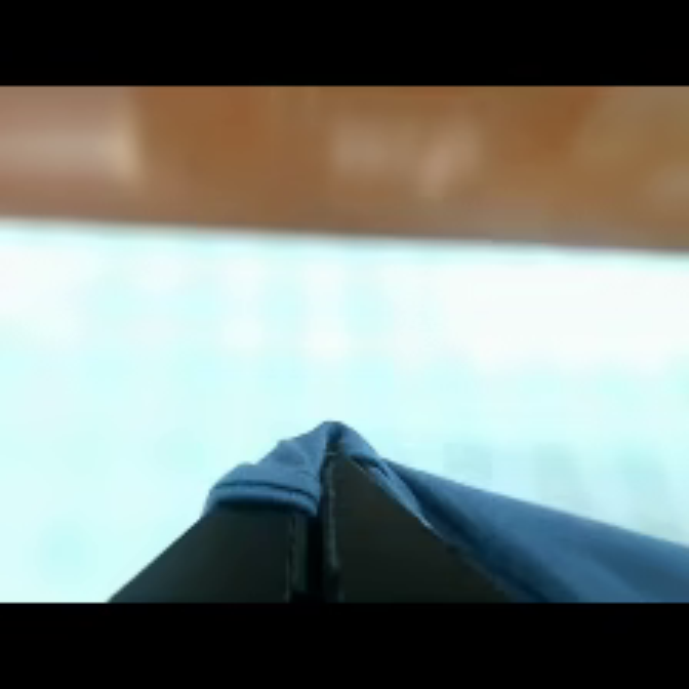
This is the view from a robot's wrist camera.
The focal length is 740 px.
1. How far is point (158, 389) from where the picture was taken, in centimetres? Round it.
Approximately 61 cm.
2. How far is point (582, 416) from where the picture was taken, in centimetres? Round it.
Approximately 65 cm.
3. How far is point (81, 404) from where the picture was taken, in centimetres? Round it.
Approximately 60 cm.
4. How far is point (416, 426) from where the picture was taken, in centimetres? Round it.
Approximately 63 cm.
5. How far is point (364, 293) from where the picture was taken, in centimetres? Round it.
Approximately 69 cm.
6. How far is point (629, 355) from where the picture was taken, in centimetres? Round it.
Approximately 70 cm.
